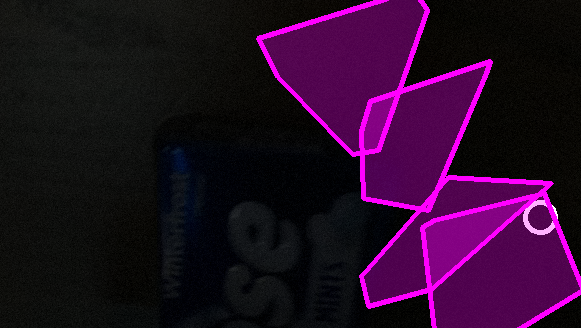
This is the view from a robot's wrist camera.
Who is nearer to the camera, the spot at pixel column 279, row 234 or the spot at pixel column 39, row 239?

I'd say the spot at pixel column 279, row 234.

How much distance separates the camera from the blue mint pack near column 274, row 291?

8.4 cm or so.

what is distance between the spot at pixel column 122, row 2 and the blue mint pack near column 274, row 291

Roughly 5.7 cm.

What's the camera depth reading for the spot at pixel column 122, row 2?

The camera is 9.7 cm from the spot at pixel column 122, row 2.

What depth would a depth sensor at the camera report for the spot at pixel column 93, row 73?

Its depth is about 9.9 cm.

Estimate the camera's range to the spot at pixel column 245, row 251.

Somewhere near 8.2 cm.

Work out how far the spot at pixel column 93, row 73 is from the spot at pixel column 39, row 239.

About 3.5 cm, straight-line.

